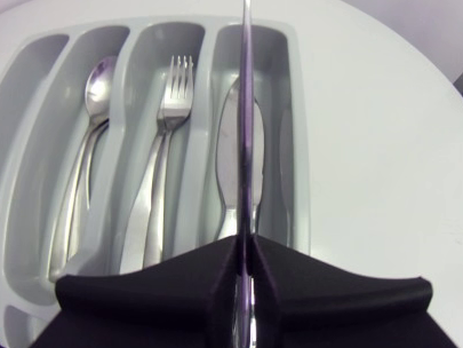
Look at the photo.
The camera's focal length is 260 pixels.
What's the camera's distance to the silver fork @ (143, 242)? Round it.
approximately 17 centimeters

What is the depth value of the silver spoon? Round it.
approximately 16 centimeters

